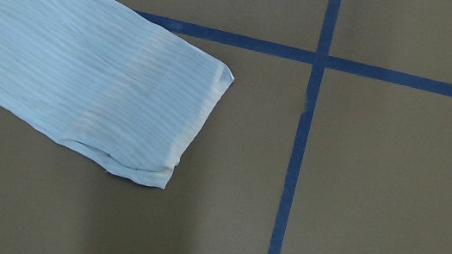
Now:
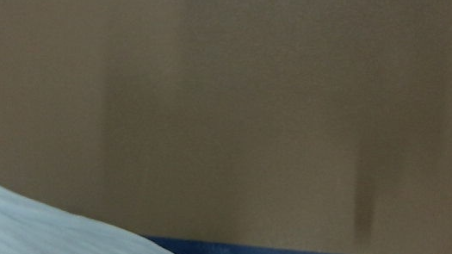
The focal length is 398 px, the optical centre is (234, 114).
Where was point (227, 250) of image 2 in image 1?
[180, 25]
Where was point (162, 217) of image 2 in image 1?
[145, 1]
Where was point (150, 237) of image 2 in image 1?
[138, 11]
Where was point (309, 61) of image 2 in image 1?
out of view
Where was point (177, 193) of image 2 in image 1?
out of view
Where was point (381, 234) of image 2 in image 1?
[268, 26]
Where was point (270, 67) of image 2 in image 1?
out of view
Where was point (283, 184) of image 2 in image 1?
out of view
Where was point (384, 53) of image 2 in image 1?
out of view
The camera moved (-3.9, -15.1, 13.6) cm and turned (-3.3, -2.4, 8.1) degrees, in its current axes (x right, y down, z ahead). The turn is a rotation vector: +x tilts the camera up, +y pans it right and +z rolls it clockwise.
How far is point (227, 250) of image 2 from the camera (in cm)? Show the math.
Same point in image 1: (180, 25)
Lens distortion: small
With the camera's turn undone = (180, 25) rotated by (3.3, 2.4, -8.1) degrees = (182, 9)
Shift in y = 9 - 250 = -241 px
Pixels from centre = 9 - 114 = -105 px
Depth = (focal length * move down - pixels from centre * move ahead) / shift = (398 * (-15.1) - (-105) * 13.6) / (-241) = (-6009.8 - (-1428)) / (-241) = -4581.8 / (-241) = 19.0 cm
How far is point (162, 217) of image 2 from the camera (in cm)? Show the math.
Same point in image 1: (145, 1)
Lens distortion: small
With the camera's turn undone = (145, 1) rotated by (3.3, 2.4, -8.1) degrees = (144, -10)
Shift in y = -10 - 217 = -227 px
Pixels from centre = -10 - 114 = -124 px
Depth = (focal length * move down - pixels from centre * move ahead) / shift = (398 * (-15.1) - (-124) * 13.6) / (-227) = (-6009.8 - (-1686.4)) / (-227) = -4323.4 / (-227) = 19.0 cm
